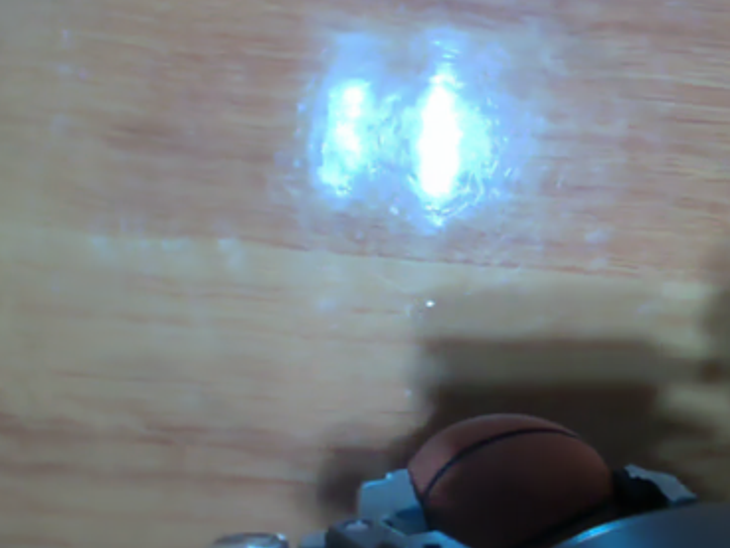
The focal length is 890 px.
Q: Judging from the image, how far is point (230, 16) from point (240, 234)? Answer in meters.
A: 0.090
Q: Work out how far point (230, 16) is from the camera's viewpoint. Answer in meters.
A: 0.376
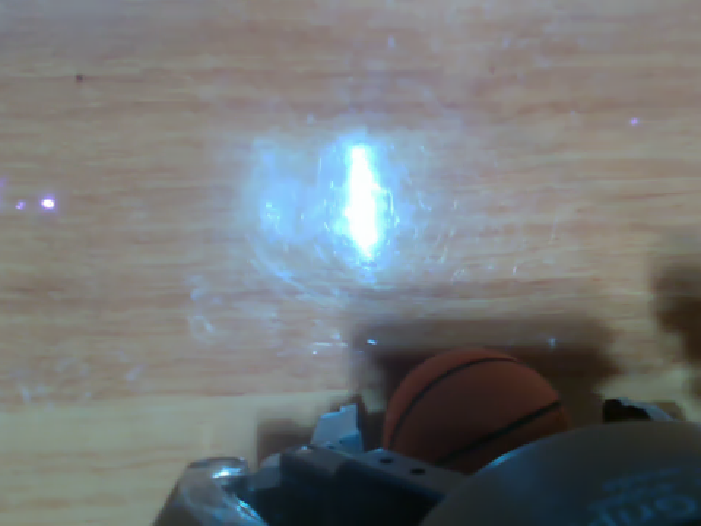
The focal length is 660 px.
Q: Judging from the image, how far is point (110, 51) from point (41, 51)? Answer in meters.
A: 0.026
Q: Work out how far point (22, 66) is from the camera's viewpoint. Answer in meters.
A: 0.250
